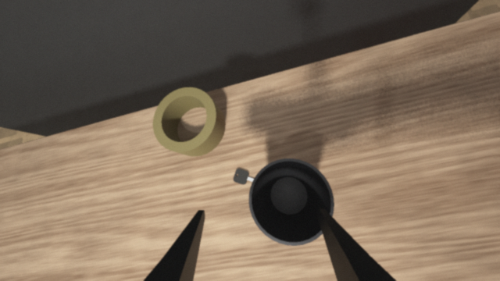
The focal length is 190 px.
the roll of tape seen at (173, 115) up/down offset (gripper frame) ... Up: 0.3 in.
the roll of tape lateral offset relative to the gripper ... Left: 5.5 in.
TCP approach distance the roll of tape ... 8.2 in.
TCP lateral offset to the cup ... Right: 2.0 in.
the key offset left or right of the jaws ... Left: 0.8 in.
